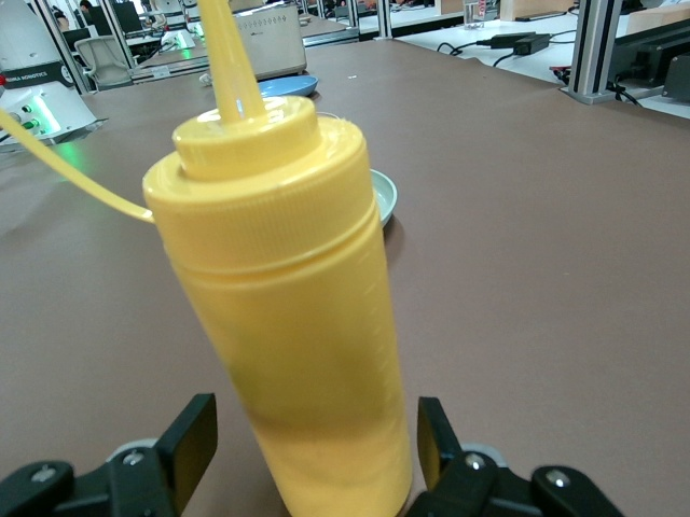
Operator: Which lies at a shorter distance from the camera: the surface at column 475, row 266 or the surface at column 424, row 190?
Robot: The surface at column 475, row 266.
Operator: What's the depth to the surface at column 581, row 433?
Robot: 20.1cm.
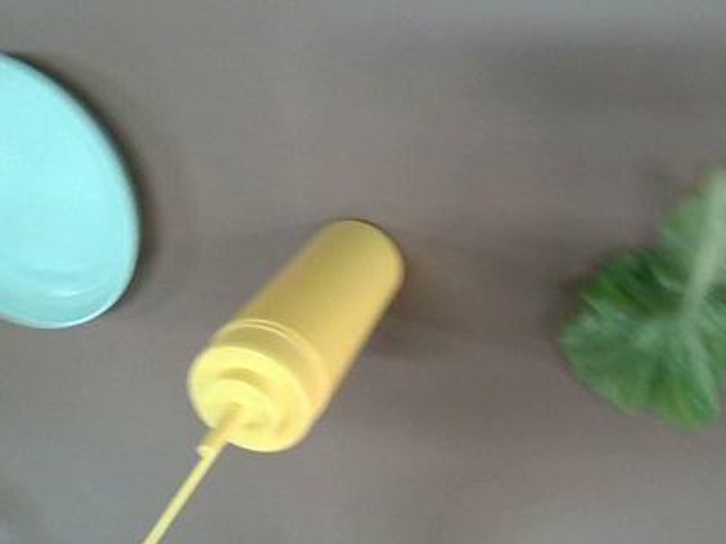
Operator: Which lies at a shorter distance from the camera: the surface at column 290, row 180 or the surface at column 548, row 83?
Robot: The surface at column 548, row 83.
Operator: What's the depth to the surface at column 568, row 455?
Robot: 48.3cm.
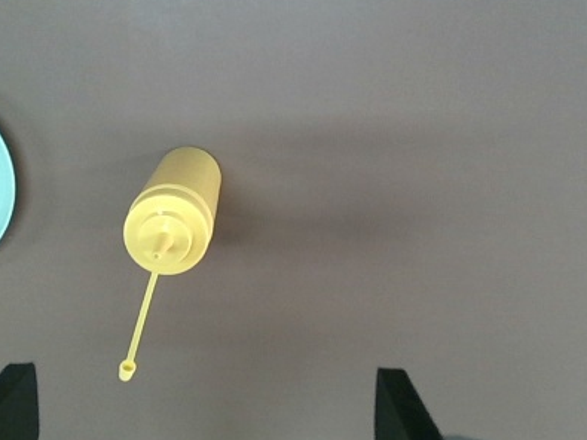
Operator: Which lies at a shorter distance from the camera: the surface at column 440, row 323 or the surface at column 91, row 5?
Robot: The surface at column 91, row 5.
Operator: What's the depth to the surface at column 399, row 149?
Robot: 56.6cm.
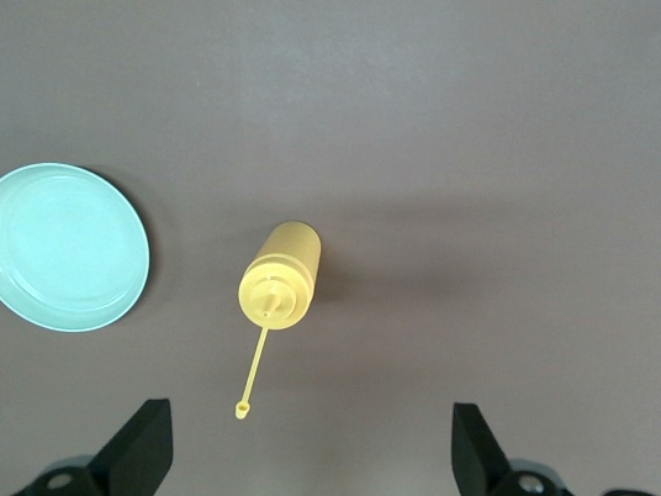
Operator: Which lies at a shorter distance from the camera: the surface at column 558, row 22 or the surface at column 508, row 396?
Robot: The surface at column 558, row 22.
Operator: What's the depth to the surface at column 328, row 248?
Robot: 56.6cm.
